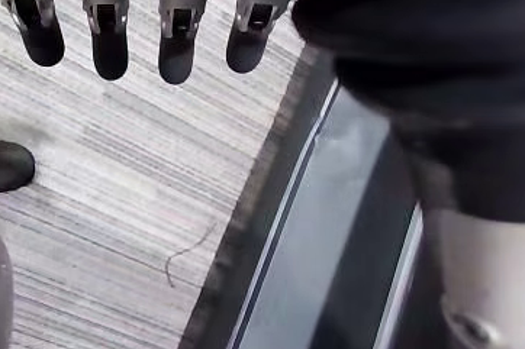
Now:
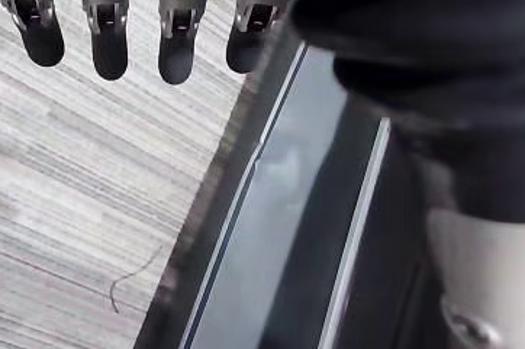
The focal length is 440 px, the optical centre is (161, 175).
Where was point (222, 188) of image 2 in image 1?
[278, 165]
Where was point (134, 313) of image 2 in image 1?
[189, 288]
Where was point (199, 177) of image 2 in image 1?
[253, 154]
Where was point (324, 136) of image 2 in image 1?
hidden
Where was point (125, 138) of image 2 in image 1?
[178, 115]
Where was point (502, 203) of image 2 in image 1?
on the gripper
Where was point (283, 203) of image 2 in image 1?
[343, 180]
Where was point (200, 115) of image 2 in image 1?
[255, 90]
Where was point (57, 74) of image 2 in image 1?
hidden
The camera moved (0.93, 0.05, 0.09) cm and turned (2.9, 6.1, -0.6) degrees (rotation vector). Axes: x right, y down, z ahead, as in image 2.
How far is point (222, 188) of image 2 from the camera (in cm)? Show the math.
Match in image 1: (278, 165)
Lens distortion: small
Without the rotation = (278, 165) rotated by (-2.9, -6.1, 0.6) degrees = (229, 188)
Shift in x = 229 - 222 = 7 px, too small to triangulate
Depth ~ 66.8 cm
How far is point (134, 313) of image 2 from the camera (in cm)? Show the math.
Match in image 1: (189, 288)
Lens distortion: small
Without the rotation = (189, 288) rotated by (-2.9, -6.1, 0.6) degrees = (141, 312)
Shift in x = 141 - 134 = 7 px, too small to triangulate
Depth ~ 65.2 cm
